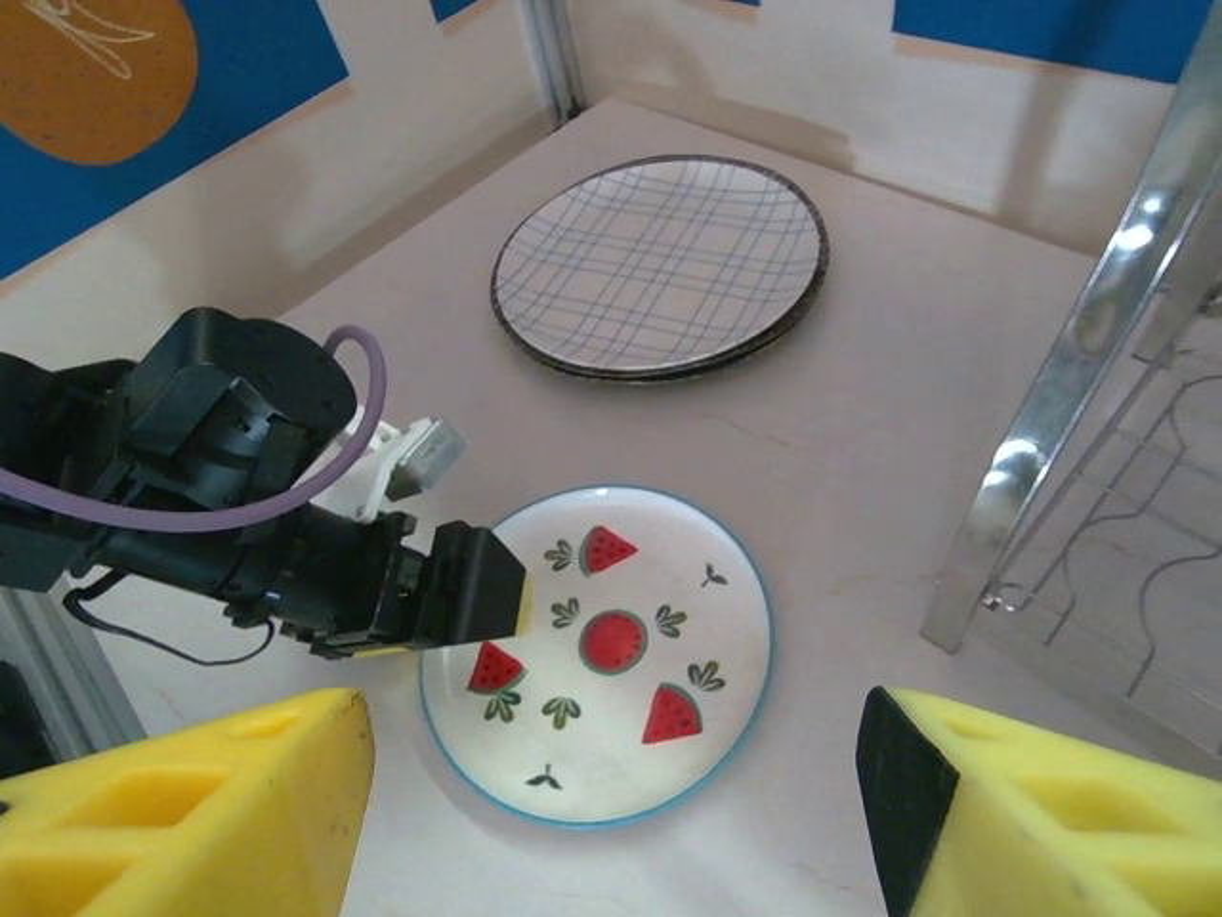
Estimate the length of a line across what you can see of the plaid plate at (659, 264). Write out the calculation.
Actual size ≈ 26.4 cm
Edge pixels: (495, 310), (824, 227)
Size in pixels = √((824 − 495)² + (310 − 227)²) = 339 px
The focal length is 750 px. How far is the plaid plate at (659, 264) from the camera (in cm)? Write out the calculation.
Distance = focal length × actual size / size in pixels = 750 × 26.4 / 339 = 58.4 cm
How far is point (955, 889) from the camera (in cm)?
7.0
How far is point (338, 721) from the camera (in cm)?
8.4
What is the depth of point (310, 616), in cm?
32.9
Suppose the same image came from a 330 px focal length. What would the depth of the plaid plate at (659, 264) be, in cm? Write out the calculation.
Distance = focal length × actual size / size in pixels = 330 × 26.4 / 339 = 25.7 cm
